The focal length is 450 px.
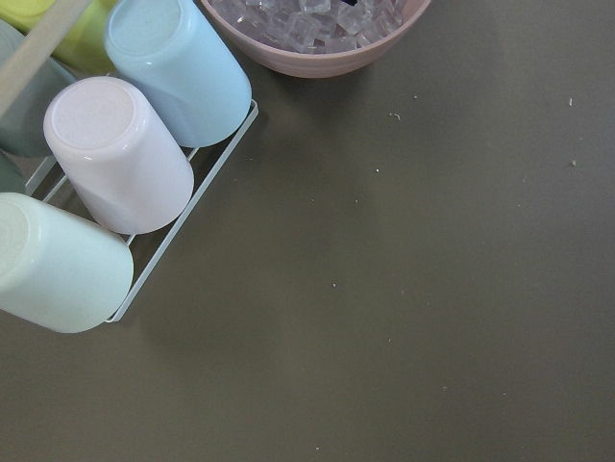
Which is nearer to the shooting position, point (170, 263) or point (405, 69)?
point (170, 263)

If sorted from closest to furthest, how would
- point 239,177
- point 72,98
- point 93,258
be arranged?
point 72,98
point 93,258
point 239,177

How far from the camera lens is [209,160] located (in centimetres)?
40.9

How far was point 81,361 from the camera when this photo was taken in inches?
15.00

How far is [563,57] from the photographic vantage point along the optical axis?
0.432 meters

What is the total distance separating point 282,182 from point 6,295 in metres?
0.234

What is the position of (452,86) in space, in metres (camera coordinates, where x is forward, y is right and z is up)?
(0.426, 0.137, 0.140)

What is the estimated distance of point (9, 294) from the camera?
23.5 cm

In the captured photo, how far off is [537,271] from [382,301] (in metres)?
0.141

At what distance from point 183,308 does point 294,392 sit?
0.393 feet

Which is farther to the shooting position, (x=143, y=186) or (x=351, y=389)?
(x=351, y=389)

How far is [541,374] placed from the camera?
0.384 m

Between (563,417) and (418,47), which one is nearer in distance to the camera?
(563,417)

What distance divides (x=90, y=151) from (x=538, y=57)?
0.409 m

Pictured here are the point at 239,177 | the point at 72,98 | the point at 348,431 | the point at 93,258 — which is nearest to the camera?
the point at 72,98

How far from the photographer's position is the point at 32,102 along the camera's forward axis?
0.910 feet

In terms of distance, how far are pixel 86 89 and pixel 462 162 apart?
0.314 m

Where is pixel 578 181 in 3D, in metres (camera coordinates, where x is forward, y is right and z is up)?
(0.412, 0.249, 0.048)

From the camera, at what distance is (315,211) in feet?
1.327

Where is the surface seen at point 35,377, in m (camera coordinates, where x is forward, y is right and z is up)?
(0.378, -0.232, -0.122)

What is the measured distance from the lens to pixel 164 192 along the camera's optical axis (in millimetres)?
289

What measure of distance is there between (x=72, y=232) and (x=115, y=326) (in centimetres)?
15.4

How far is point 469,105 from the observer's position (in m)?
0.423
